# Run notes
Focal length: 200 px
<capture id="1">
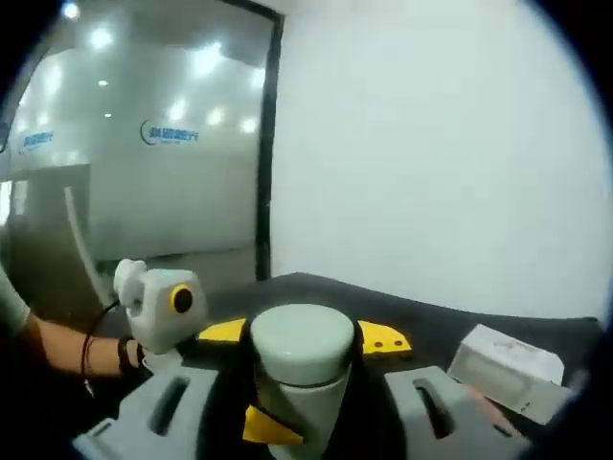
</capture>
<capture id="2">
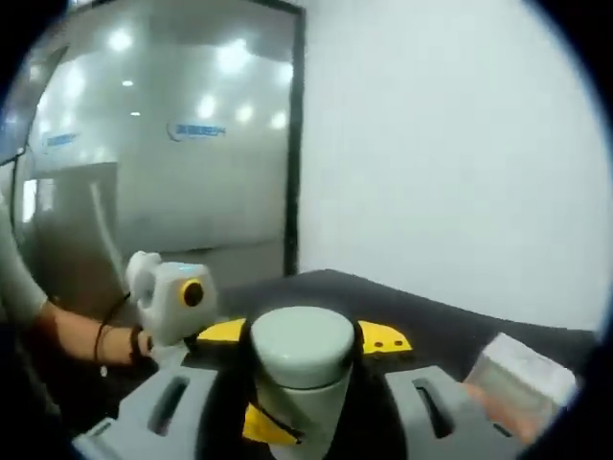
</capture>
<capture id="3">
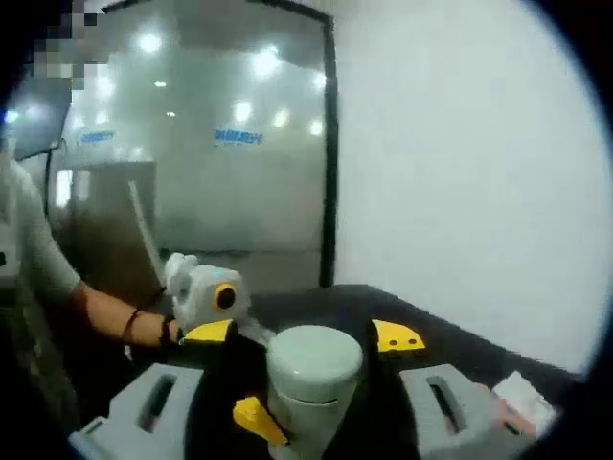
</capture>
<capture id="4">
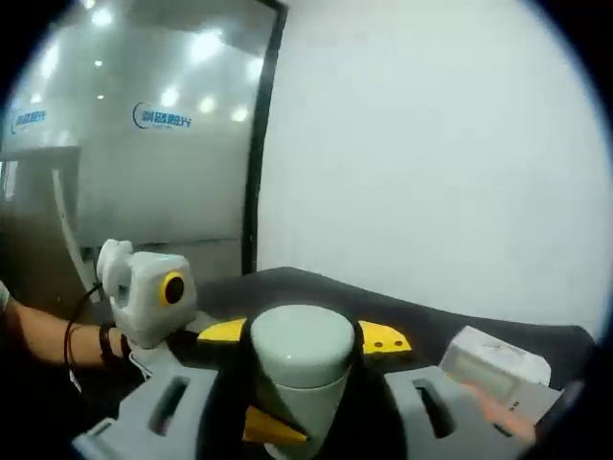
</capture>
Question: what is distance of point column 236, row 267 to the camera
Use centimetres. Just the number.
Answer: 86.6

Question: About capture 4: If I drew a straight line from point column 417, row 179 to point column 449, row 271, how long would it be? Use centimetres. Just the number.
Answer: 25.5

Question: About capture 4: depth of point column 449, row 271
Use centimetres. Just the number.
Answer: 41.3

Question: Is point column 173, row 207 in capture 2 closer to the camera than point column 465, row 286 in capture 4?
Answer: No

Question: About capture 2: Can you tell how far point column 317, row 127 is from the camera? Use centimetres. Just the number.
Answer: 76.1

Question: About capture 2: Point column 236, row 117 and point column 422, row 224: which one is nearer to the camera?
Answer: point column 422, row 224

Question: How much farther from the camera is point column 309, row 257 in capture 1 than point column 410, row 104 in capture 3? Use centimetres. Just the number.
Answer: 26.4

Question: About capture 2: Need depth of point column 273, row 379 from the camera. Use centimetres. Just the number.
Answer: 7.7

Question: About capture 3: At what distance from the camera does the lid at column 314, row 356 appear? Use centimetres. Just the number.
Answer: 7.9

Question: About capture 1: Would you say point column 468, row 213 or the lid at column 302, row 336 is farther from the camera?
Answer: point column 468, row 213

